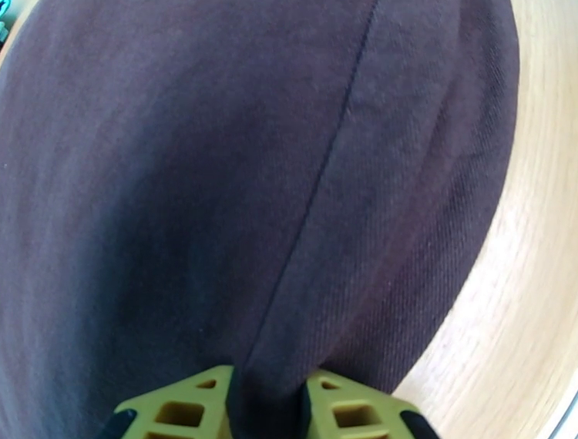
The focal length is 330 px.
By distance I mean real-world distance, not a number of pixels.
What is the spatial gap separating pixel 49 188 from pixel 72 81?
0.154ft

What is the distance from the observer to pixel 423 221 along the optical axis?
0.086 m

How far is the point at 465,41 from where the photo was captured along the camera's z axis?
8.6 centimetres

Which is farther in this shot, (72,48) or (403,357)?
(72,48)

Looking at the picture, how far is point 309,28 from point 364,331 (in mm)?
96

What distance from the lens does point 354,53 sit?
0.092 metres

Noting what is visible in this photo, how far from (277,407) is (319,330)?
27mm

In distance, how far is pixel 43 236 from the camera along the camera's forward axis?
4.01 inches

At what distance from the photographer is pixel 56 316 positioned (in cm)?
9.9

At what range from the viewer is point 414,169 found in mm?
85

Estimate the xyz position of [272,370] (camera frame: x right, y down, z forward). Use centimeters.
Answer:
(-0.4, 4.3, 8.4)

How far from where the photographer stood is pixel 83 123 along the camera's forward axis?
0.102 meters

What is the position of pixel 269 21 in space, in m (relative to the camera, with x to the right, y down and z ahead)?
(-0.006, -0.067, 0.094)

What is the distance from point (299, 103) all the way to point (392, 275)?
57 millimetres

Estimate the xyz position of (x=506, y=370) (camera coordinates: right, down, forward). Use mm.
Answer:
(77, 52, 82)

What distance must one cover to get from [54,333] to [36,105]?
0.102 metres

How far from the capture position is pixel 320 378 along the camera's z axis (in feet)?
0.252

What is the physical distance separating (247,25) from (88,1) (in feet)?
0.299

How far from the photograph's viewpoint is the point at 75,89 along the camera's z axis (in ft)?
0.340
